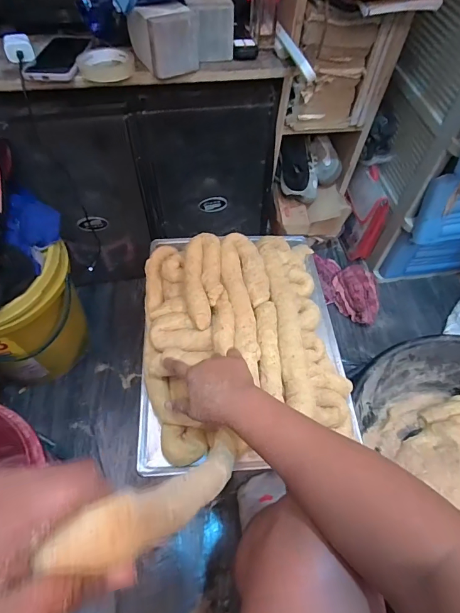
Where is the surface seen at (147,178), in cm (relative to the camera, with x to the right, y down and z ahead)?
(-18.3, -28.2, 78.9)

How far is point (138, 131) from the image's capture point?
71.2 centimetres

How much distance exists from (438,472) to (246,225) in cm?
69.9

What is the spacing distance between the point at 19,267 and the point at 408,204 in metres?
0.869

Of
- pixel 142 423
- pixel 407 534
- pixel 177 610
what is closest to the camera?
pixel 407 534

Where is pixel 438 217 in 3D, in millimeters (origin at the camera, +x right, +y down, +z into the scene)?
(472, -201, 820)

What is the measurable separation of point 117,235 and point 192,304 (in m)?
0.401

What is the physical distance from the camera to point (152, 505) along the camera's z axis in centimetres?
19.3

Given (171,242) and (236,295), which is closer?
(236,295)

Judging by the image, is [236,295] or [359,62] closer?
[236,295]

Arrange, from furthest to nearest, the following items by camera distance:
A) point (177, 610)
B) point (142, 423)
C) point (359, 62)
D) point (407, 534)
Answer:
point (359, 62)
point (177, 610)
point (142, 423)
point (407, 534)

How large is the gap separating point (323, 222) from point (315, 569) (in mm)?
847

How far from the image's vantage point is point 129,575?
16.8 centimetres

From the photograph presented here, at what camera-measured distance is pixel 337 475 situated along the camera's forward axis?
296 mm

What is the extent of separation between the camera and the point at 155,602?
660 mm

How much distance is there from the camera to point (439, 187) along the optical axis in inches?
30.77

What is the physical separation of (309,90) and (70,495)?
32.86 inches

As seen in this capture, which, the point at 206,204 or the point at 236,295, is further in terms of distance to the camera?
the point at 206,204

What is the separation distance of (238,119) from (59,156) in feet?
1.200

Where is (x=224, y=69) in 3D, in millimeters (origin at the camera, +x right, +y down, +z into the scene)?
(-9, -429, 655)

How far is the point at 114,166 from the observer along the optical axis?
29.84 inches

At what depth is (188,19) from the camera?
0.564m

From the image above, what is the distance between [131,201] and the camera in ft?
2.684
